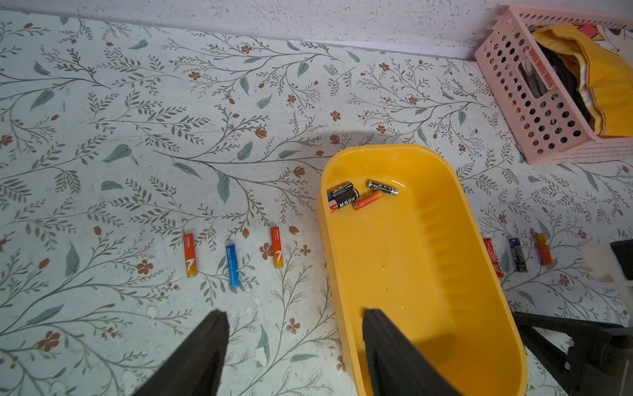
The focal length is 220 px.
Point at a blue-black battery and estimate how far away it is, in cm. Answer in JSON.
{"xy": [231, 256], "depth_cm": 23.8}
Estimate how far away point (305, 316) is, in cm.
23.9
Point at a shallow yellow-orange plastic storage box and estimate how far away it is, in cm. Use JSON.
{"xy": [407, 257], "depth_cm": 27.4}
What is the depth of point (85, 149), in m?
0.258
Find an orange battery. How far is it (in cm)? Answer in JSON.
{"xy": [188, 240], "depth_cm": 23.6}
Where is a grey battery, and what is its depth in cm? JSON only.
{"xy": [374, 186], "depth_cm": 29.3}
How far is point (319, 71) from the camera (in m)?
0.352
